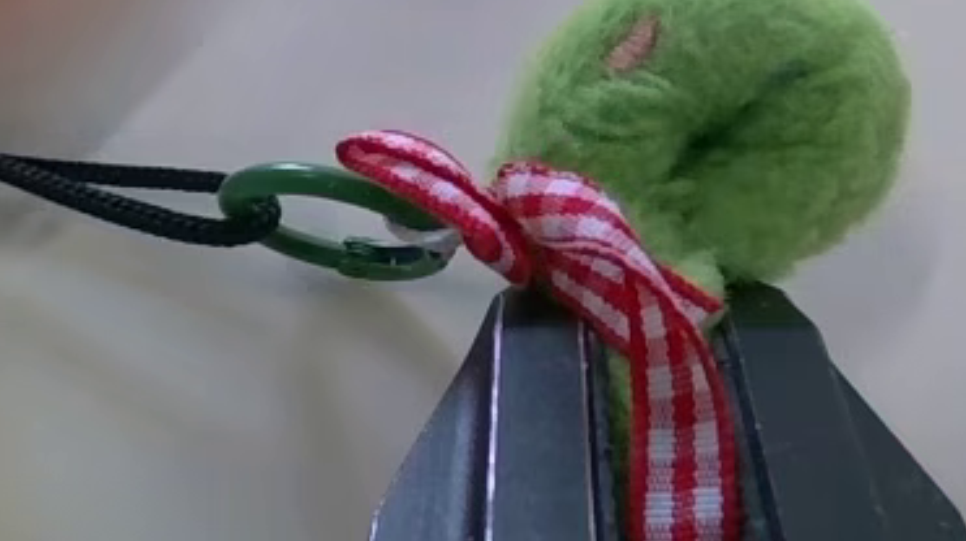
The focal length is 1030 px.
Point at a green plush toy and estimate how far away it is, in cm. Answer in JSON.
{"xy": [725, 92], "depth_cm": 8.8}
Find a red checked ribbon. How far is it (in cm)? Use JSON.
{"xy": [545, 227], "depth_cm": 7.5}
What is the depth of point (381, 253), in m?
0.102
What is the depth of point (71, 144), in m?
0.117
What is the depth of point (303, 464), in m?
0.102
